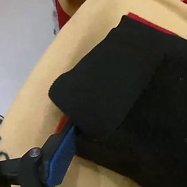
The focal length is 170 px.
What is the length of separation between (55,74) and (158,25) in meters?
0.124

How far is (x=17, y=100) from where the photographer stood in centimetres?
13.5

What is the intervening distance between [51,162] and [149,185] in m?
0.074

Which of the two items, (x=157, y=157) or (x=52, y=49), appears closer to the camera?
(x=157, y=157)

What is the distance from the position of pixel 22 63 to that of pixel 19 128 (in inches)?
26.70

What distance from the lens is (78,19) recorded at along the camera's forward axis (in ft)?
0.547

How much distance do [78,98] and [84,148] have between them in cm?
3.5

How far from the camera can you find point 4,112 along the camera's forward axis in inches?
25.69

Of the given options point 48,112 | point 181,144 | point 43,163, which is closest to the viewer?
point 43,163

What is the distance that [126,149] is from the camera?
0.364 feet

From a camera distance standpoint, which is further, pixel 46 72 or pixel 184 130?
pixel 46 72

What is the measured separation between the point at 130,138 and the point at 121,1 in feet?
0.509

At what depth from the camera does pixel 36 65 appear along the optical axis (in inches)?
5.87

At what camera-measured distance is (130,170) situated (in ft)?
0.369

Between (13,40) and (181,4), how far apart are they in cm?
79.5

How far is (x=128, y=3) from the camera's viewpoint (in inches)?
7.15

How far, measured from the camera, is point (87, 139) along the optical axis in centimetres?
11.4

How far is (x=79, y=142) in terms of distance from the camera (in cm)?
11.7

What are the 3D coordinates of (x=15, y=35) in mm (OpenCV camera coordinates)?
(-411, -269, 778)

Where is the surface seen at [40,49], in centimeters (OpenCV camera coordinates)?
(-25.0, -19.3, 75.8)

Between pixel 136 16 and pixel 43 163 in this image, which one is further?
pixel 136 16

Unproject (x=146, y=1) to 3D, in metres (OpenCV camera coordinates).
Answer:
(0.062, -0.115, 0.187)

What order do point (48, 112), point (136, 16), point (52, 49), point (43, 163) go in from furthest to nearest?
point (136, 16) > point (52, 49) > point (48, 112) > point (43, 163)
